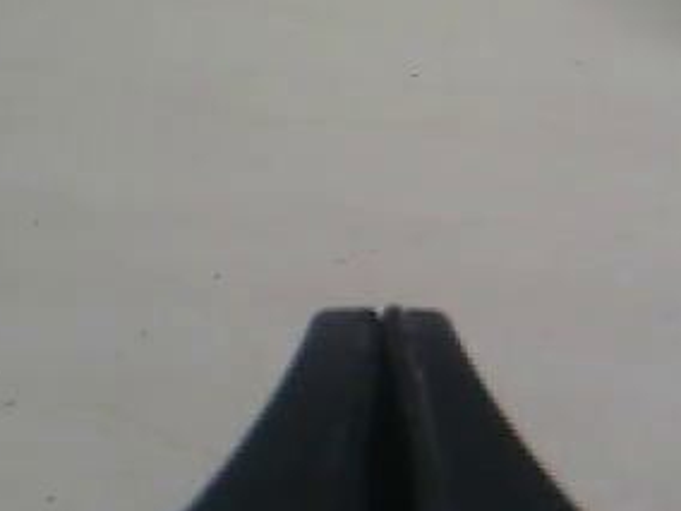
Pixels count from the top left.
Query: How far back from the lens is the spot at x=243, y=226, in centimetres?
Result: ~39.5 cm
Query: how far away is the spot at x=567, y=289 from the spot at x=279, y=185
Measure in centimetres.
Result: ~10.5 cm
Query: what is distance between the spot at x=639, y=25 and the spot at x=243, y=226
Measure in centimetres.
Result: ~20.9 cm
